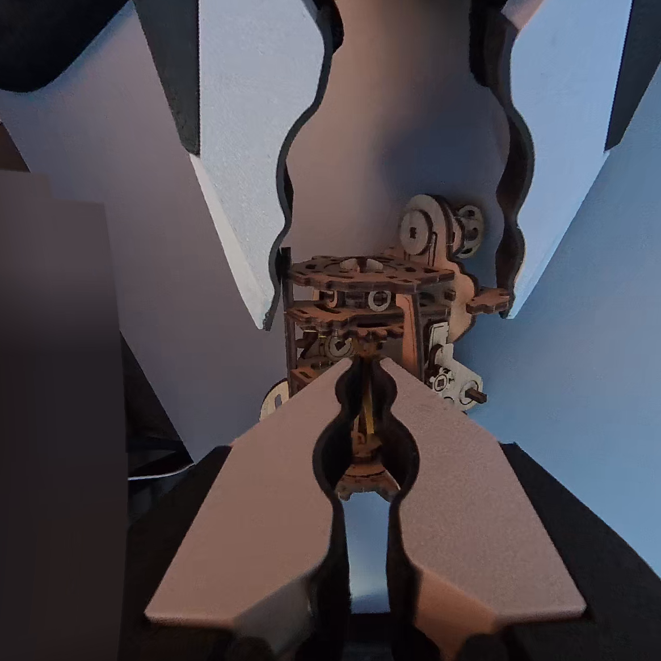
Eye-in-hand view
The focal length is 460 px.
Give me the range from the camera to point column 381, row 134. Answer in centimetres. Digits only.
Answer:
19.3
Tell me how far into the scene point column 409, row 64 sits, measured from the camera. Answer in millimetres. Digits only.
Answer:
182
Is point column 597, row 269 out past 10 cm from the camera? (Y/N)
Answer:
Y.
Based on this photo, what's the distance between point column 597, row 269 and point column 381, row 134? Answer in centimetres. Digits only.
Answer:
9.8
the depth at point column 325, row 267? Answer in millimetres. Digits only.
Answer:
156
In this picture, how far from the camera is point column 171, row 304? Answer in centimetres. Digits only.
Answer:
26.8
